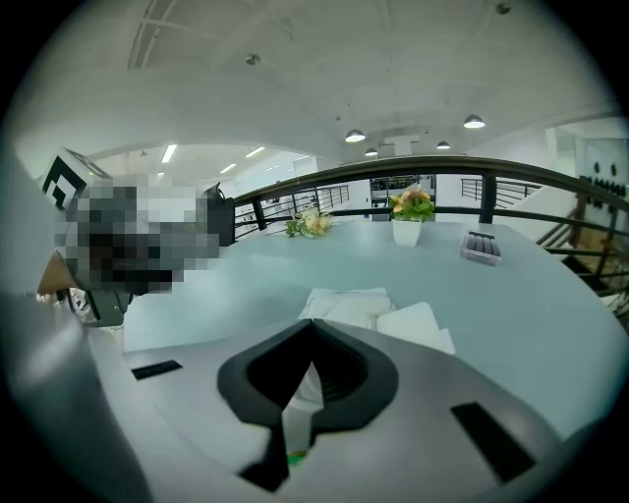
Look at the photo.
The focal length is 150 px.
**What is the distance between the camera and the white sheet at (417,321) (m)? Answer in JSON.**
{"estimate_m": 0.1}

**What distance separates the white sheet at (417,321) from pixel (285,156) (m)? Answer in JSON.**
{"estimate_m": 5.8}

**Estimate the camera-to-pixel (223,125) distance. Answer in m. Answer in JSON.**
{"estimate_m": 1.8}

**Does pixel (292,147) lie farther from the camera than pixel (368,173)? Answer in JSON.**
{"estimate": true}

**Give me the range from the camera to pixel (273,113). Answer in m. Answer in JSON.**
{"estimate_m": 2.4}

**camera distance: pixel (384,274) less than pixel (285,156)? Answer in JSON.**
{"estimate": true}

